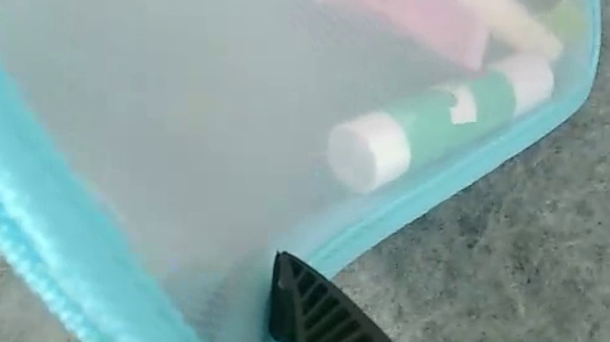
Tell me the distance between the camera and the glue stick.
17.6 centimeters.
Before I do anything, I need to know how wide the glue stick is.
2.0 centimeters.
